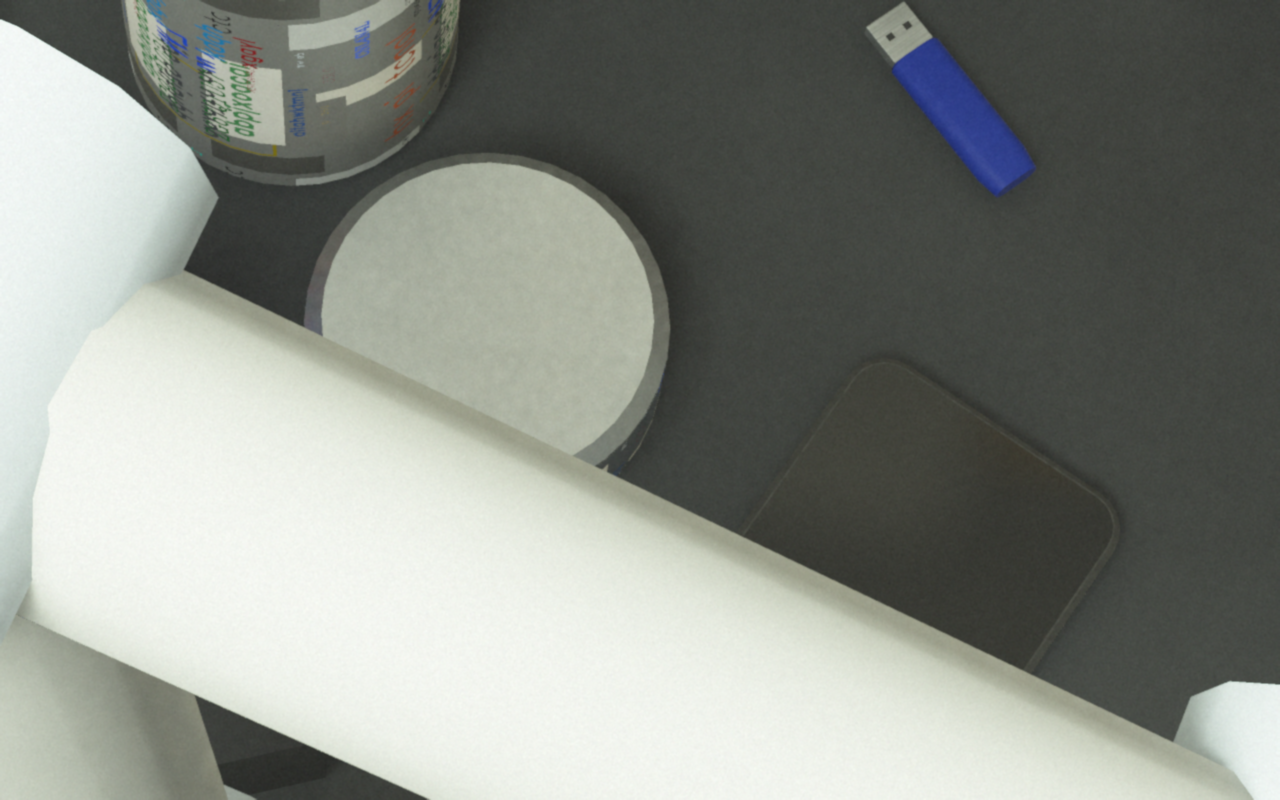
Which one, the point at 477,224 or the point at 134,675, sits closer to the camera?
the point at 134,675

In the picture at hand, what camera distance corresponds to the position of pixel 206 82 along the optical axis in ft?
3.143

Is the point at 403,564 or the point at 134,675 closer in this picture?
the point at 403,564

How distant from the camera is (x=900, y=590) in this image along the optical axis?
985mm

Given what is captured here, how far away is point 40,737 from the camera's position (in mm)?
534

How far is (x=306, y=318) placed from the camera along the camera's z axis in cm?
97.2

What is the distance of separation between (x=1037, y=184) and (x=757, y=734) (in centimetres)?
58.5

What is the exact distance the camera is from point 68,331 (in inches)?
17.05

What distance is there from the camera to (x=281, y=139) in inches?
38.60

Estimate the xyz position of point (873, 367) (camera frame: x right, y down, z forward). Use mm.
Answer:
(56, -8, 1002)

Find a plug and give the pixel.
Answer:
[951,100]

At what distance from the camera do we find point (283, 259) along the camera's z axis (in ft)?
3.313

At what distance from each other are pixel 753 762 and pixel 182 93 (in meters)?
0.543

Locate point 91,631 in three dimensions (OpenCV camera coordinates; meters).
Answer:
(-0.058, 0.025, 0.447)

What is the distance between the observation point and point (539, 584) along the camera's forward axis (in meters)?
0.449

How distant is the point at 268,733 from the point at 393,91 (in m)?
0.153

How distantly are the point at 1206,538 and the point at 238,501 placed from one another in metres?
0.592
